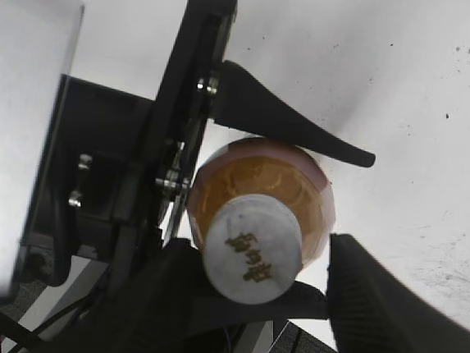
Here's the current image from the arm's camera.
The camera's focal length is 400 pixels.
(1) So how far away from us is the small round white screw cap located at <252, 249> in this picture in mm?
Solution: 112 mm
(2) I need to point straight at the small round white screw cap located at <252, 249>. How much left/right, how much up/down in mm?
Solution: left 2 mm and up 10 mm
